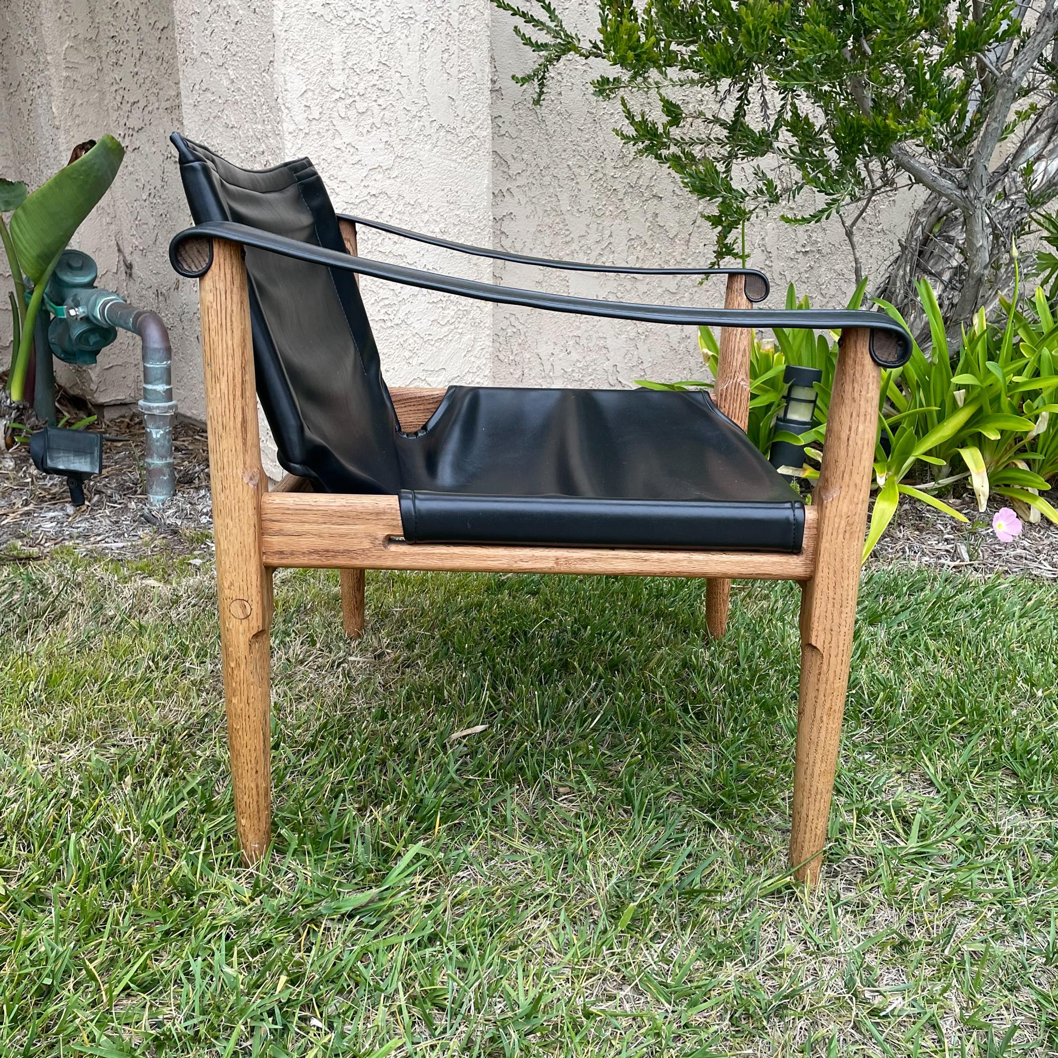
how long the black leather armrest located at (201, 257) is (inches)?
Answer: about 23.7 in
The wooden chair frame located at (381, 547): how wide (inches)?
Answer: about 21.6 in
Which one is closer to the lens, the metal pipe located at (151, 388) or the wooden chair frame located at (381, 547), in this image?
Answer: the wooden chair frame
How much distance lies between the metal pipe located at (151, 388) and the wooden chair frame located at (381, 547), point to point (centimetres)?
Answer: about 101.1 cm
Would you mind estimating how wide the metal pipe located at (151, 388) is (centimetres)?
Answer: about 4.2 cm
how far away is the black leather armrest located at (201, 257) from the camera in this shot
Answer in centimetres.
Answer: about 114.2 cm
